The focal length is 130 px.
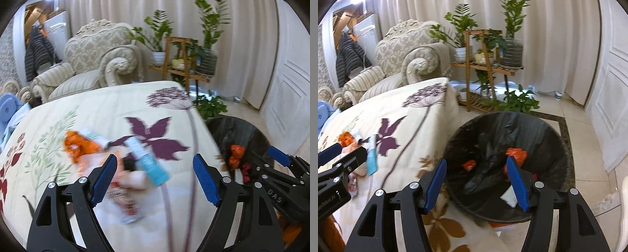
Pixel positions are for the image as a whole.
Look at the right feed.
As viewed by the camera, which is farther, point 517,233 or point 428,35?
point 428,35

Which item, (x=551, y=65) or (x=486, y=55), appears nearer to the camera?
(x=486, y=55)

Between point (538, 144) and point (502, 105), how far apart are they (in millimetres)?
630

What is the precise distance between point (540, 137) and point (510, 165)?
220 mm

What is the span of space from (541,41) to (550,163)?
1.348 m

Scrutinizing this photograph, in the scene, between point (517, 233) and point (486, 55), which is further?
point (486, 55)

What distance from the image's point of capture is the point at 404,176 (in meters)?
0.139

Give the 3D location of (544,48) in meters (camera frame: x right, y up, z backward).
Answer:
(0.754, 0.836, -1.003)

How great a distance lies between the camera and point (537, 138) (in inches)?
11.25

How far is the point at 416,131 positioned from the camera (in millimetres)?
201

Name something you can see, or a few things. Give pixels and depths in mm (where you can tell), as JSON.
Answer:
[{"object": "bin", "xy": [493, 162], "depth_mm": 293}, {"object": "plant stand", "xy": [480, 66], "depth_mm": 855}, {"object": "floor", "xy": [584, 165]}]

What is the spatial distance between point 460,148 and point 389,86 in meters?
0.994

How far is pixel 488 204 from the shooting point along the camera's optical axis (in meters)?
0.212

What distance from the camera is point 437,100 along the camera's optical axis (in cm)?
26.9

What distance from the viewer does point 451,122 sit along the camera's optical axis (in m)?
0.336

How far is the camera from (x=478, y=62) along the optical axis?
0.876 m

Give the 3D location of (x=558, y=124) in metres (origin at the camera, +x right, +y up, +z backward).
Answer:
(0.816, 0.019, -1.019)

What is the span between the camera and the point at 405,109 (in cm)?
26.2
